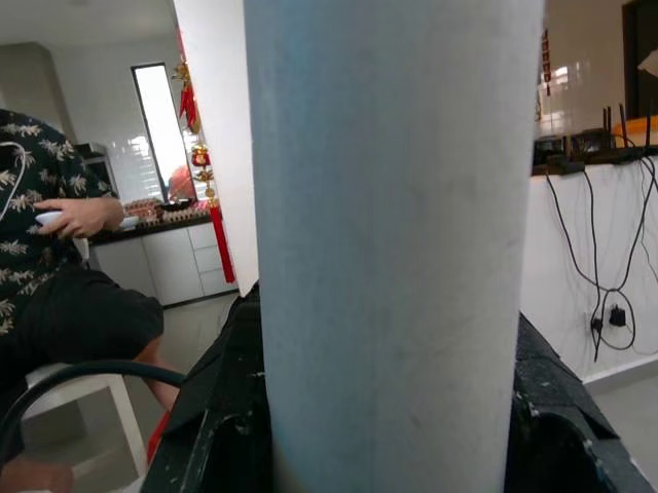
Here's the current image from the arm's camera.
[INFO] pixel (69, 288) distance to camera (metres): 1.047
[INFO] pixel (14, 217) depth (from camera) (metres): 1.030
[INFO] the patterned shirt at (31, 196) observed depth (metres): 1.070
[INFO] estimated 3D distance, the patterned shirt at (31, 196) to pixel (69, 288) (metres): 0.261
